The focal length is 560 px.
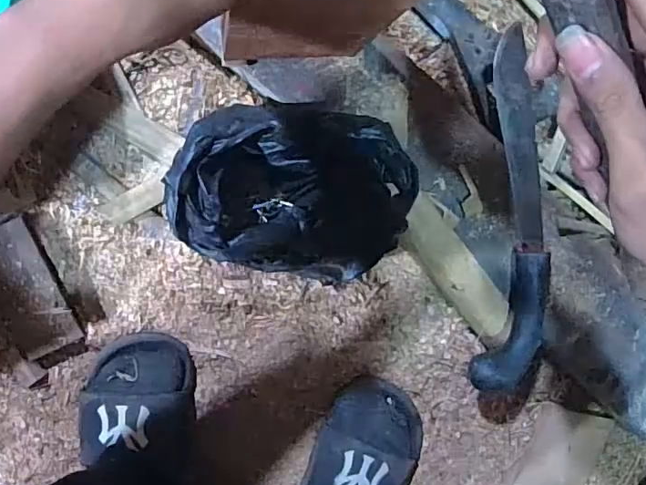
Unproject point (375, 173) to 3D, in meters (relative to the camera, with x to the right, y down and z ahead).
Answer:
(0.046, -0.059, 0.482)

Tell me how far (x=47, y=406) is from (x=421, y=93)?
0.511 m

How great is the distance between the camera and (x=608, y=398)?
0.582 meters

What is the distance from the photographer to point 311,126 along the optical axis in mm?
484

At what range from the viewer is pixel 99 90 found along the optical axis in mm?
500

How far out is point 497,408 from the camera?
0.606 meters

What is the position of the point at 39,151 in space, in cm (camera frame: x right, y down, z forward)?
(-28.0, -8.7, 49.9)

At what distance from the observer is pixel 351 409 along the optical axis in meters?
0.568

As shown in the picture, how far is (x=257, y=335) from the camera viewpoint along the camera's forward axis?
57.3cm

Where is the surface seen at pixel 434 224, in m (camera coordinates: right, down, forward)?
(0.103, -0.015, 0.512)

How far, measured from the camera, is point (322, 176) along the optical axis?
0.493m

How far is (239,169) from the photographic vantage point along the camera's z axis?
20.09 inches

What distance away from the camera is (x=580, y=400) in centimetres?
61.5

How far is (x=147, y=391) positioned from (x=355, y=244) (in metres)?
0.255
